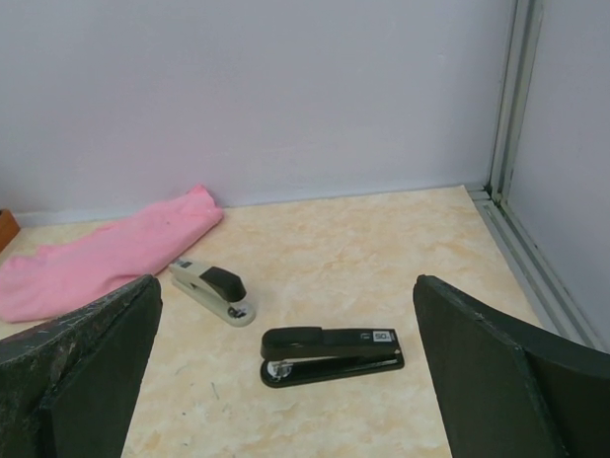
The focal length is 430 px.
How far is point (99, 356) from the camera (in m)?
0.10
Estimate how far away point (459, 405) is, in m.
0.11
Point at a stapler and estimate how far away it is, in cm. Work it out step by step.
Position in the image: (348, 351)
Edge pixels: (264, 360), (398, 341)
Apparent size = √((398 − 264)² + (360 − 341)²) = 135 px
Real size ≈ 14.2 cm
Depth = focal length × real size / apparent size = 430 × 14.2 / 135 = 45.2 cm
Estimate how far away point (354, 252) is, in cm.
63.1
